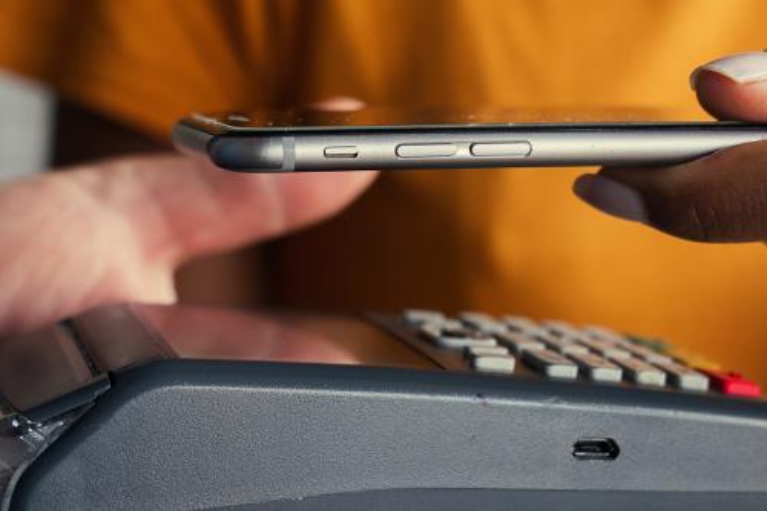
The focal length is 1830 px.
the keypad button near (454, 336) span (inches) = 0.5
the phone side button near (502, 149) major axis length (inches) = 0.4
